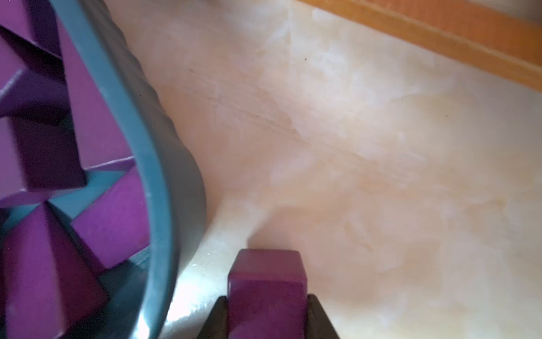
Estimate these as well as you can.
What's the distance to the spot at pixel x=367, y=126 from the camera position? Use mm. 118 millimetres from the camera.
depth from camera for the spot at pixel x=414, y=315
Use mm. Looks like 114 millimetres.
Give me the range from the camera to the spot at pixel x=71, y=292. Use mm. It's 98 millimetres away.
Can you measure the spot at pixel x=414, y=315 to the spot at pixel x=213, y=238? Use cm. Straight line: 10.5 centimetres.
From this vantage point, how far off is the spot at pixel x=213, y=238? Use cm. I'd say 11.7 centimetres.
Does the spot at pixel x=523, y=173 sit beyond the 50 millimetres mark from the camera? Yep.
